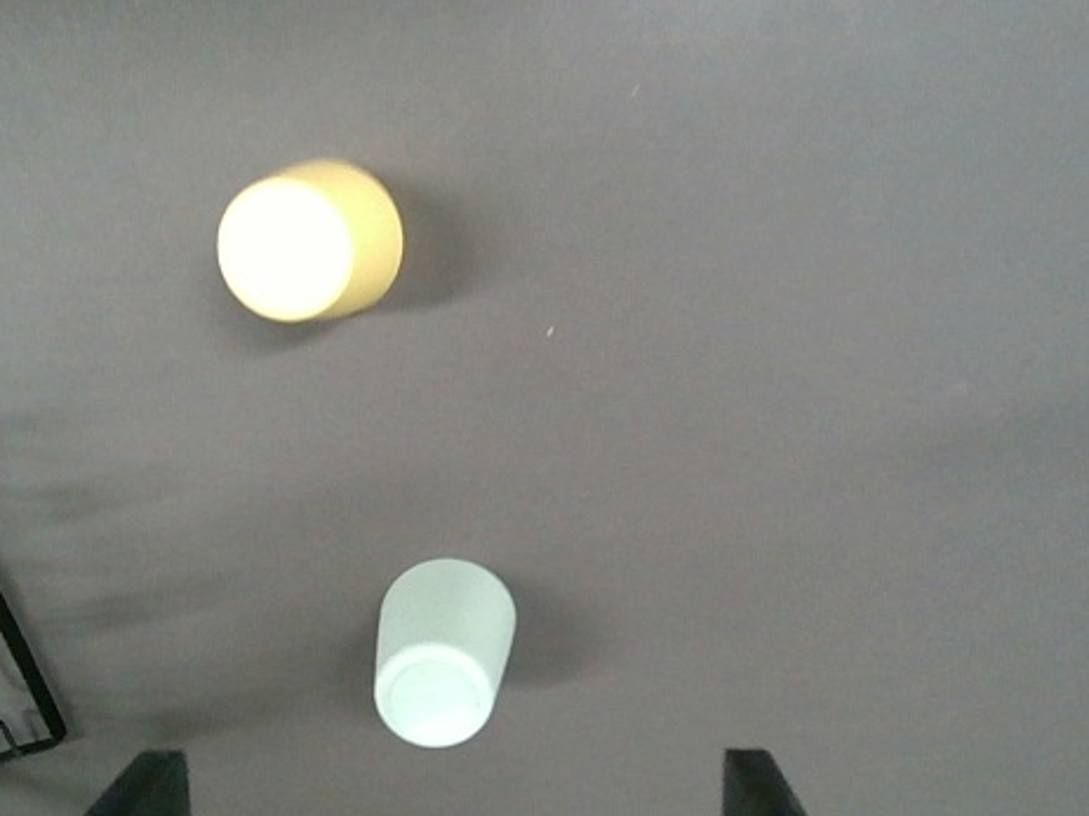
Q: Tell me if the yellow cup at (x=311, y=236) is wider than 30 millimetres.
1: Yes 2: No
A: 1
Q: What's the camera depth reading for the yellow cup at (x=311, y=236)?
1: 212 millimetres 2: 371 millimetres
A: 2
